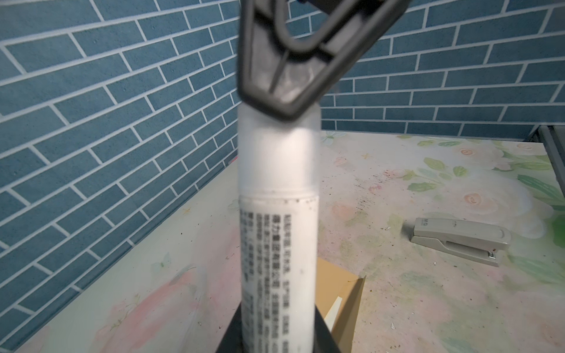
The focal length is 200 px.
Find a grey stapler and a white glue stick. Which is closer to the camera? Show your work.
Grey stapler: pixel (473, 240), depth ≈ 26.9 cm
White glue stick: pixel (279, 147), depth ≈ 5.0 cm
Comparison: 5.0 < 26.9
Closer to the camera: white glue stick
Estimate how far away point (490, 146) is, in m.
0.445
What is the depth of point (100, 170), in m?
0.425
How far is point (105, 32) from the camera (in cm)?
38.7
